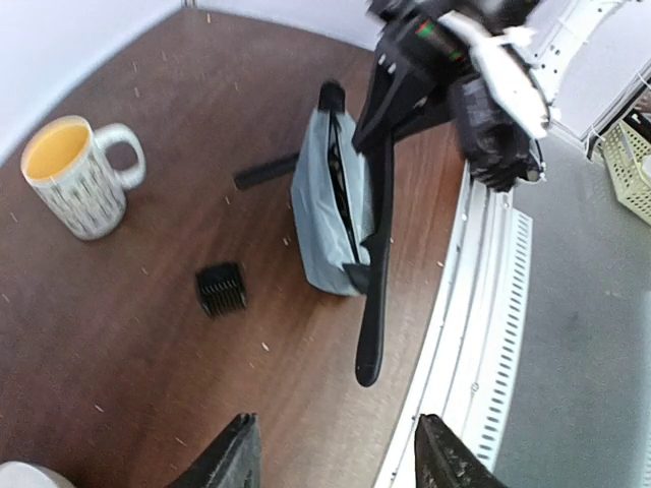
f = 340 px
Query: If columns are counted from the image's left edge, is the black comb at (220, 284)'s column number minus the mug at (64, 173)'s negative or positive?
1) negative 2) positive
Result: 2
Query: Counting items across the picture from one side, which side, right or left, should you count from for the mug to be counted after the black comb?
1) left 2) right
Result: 2
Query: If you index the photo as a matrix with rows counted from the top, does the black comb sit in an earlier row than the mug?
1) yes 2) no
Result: 2
